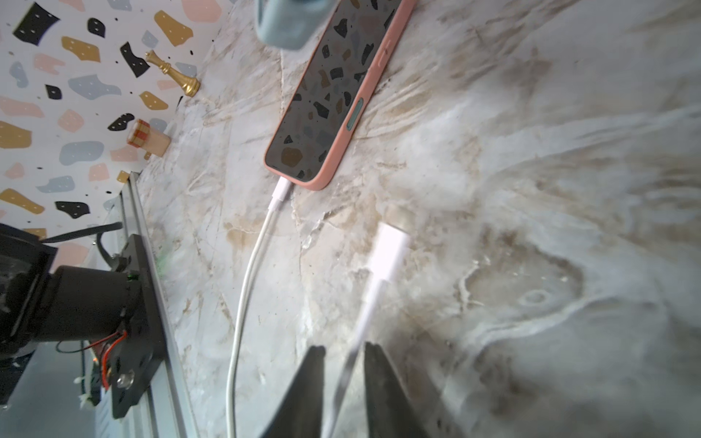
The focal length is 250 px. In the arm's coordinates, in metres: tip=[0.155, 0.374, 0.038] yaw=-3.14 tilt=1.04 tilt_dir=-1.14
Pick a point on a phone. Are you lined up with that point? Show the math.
Phone: at (347, 64)
Going straight down, the gripper lands at: (372, 355)
Error right in the image: about -0.004 m
Error up in the image: about 0.168 m
Image right, in the arm's axes = (cos(yaw), sin(yaw)) = (cos(-3.14), sin(-3.14)) = (-1.000, -0.002)
Image up, in the arm's axes = (-sin(yaw), cos(yaw)) = (0.002, -1.000)
Move = error right * image right + error up * image up = -0.004 * (-1.000, -0.002) + 0.168 * (0.002, -1.000) = (0.004, -0.168) m
Goal = tip + move = (0.155, 0.374) + (0.004, -0.168) = (0.159, 0.206) m
Distance to move = sqrt(0.004^2 + (-0.168)^2) = 0.168 m
Lined up (within 0.02 m)? 0.168 >= 0.02, so no
